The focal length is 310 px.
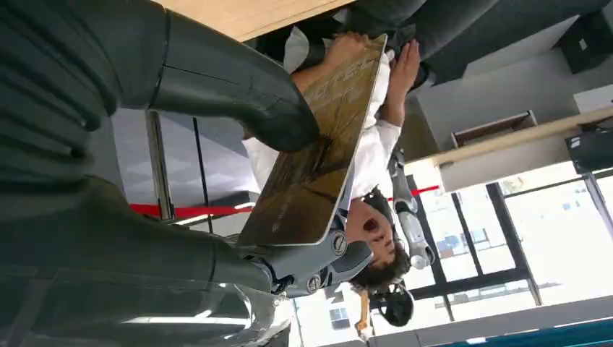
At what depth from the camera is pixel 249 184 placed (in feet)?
16.819

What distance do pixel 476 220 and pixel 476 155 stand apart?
3.055 metres

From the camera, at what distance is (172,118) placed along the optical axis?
2469 millimetres

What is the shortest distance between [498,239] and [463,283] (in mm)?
905

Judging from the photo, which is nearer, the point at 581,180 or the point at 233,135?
the point at 233,135

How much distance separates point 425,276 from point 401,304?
3.932m

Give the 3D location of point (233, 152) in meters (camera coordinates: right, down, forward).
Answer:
(-0.830, -0.268, 3.557)

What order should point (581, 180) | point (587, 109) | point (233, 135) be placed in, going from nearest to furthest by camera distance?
point (587, 109), point (233, 135), point (581, 180)

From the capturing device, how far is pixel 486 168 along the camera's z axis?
101.45 inches

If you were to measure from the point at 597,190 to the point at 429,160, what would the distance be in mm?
3997

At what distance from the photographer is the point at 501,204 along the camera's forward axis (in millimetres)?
5078

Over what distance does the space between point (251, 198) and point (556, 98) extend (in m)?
4.433

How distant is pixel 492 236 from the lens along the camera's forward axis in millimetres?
5036

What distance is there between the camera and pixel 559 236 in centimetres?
477.1

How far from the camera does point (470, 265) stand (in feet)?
16.591

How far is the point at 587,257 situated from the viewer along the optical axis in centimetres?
461.5

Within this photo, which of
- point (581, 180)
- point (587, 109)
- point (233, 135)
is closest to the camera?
point (587, 109)

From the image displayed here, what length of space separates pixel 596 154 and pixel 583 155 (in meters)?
0.073

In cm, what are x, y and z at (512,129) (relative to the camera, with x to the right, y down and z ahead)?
(158.1, -35.5, 239.0)

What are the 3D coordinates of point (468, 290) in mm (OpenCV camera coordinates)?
(2601, 1855, 4991)

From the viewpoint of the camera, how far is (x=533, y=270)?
479.3cm

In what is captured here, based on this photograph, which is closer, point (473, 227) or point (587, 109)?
point (587, 109)

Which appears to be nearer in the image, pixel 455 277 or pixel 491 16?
pixel 491 16
